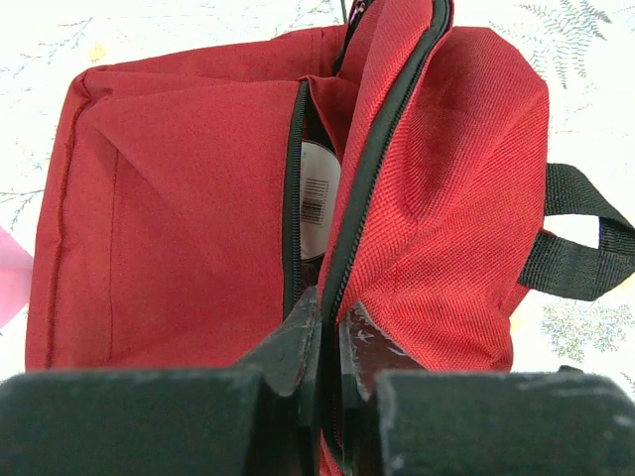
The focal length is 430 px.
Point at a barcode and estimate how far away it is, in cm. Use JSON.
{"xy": [315, 192], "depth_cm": 24.9}
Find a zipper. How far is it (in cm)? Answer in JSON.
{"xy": [400, 93], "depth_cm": 12.5}
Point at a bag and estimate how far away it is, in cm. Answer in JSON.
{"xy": [373, 118], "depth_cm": 12.2}
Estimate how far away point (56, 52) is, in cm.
39.4
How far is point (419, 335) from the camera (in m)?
0.15
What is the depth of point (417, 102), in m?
0.15
